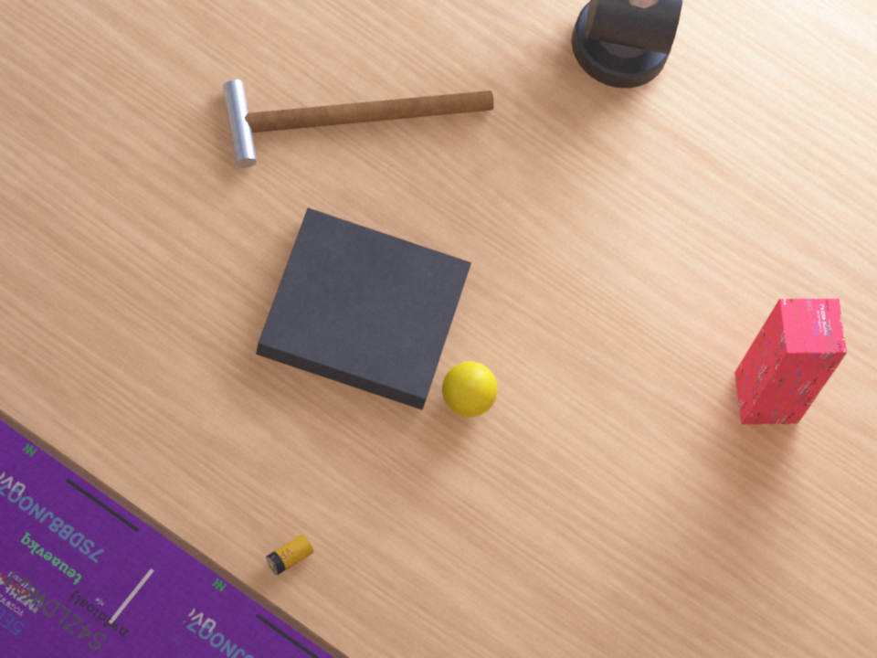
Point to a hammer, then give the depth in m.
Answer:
(334, 114), 3.386 m

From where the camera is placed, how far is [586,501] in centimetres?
324.7

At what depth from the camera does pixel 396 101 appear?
3.41m

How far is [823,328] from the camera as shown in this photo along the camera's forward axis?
3.14m

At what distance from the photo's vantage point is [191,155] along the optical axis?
3362 millimetres

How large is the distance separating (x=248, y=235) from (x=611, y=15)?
0.53 metres

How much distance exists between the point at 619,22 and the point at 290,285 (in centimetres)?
53.4

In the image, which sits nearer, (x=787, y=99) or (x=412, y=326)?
(x=412, y=326)

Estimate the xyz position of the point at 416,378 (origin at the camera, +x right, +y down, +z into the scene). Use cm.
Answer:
(-2.7, 6.0, 324.4)

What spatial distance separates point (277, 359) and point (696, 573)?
56.2 cm

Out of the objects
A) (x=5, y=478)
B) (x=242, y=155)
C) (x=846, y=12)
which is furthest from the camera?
(x=5, y=478)

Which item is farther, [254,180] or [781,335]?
[254,180]

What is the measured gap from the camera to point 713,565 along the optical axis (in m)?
3.24

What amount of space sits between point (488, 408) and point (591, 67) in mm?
506

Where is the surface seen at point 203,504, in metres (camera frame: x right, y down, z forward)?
(-0.275, 0.205, 3.177)

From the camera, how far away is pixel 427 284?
10.817 ft

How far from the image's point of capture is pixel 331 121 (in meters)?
3.39

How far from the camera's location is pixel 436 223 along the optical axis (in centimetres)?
337.1
